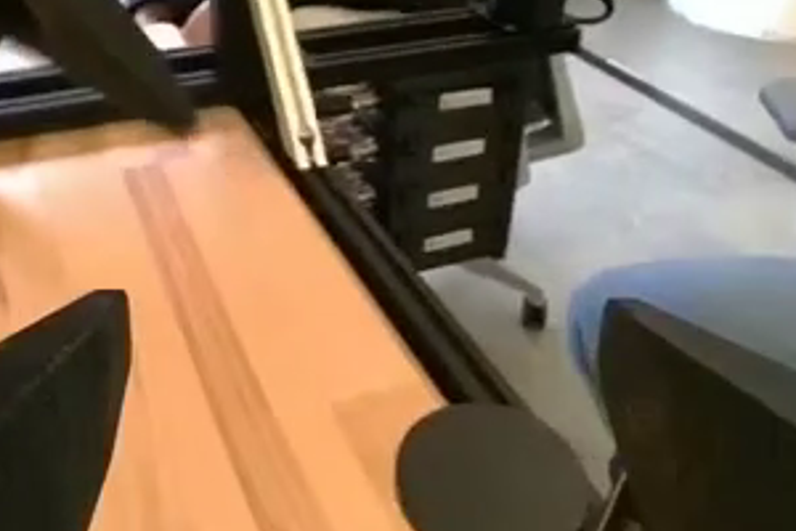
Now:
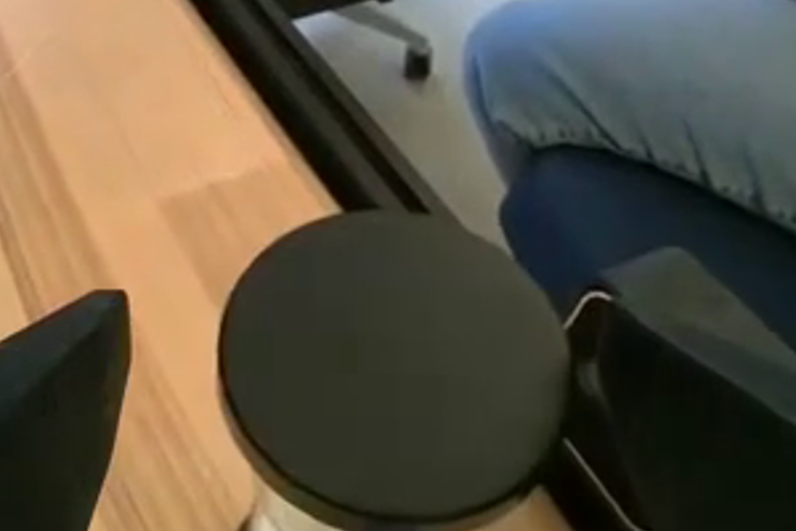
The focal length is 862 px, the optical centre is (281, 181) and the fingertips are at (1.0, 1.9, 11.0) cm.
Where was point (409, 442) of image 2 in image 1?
[499, 512]
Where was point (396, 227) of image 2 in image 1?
[494, 404]
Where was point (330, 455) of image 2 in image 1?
[458, 515]
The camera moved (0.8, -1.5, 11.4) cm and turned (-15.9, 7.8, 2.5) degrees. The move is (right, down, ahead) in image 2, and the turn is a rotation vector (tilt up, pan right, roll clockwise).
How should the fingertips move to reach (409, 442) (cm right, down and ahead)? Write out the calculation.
Same point in image 1: (499, 512)
Lens distortion: small
Without the rotation = (499, 512) rotated by (15.9, -7.8, -2.5) degrees = (376, 247)
Parallax in y = 247 - 442 = -195 px
Pixels from centre = 247 - 181 = 66 px
Depth = (focal length * move down - pixels from centre * move ahead) / parallax = (862 * (-1.5) - 66 * 11.4) / (-195) = (-1293 - 752.4) / (-195) = -2045.4 / (-195) = 10.5 cm
Right of the camera = (x - centre x) * depth / focal length = (409 - 281) * 10.5 / 862 = 1.6 cm
Down from the camera = (y - centre y) * depth / focal length = (442 - 181) * 10.5 / 862 = 3.2 cm
Offset = (right, down, depth) - fingertips = (1.6, 3.2, 10.5) - (1.0, 1.9, 11.0) = (0.6, 1.3, -0.5) cm
Between the fingers? maybe
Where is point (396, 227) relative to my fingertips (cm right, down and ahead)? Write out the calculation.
Same point in image 1: (494, 404)
Lens distortion: small
Without the rotation = (494, 404) rotated by (15.9, -7.8, -2.5) degrees = (372, 151)
Parallax in y = 151 - 227 = -76 px
Pixels from centre = 151 - 181 = -30 px
Depth = (focal length * move down - pixels from centre * move ahead) / parallax = (862 * (-1.5) - (-30) * 11.4) / (-76) = (-1293 - (-342)) / (-76) = -951 / (-76) = 12.5 cm
Right of the camera = (x - centre x) * depth / focal length = (396 - 281) * 12.5 / 862 = 1.7 cm
Down from the camera = (y - centre y) * depth / focal length = (227 - 181) * 12.5 / 862 = 0.7 cm
Offset = (right, down, depth) - fingertips = (1.7, 0.7, 12.5) - (1.0, 1.9, 11.0) = (0.7, -1.2, 1.5) cm
Between the fingers? no
